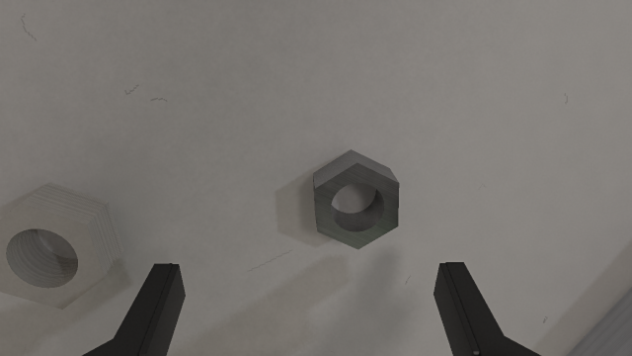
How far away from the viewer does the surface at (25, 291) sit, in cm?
13 centimetres.

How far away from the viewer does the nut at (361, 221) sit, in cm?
14 centimetres.

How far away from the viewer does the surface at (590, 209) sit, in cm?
15 centimetres.

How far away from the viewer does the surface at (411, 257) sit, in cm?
16 centimetres.

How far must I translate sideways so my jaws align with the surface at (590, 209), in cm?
10 centimetres right.

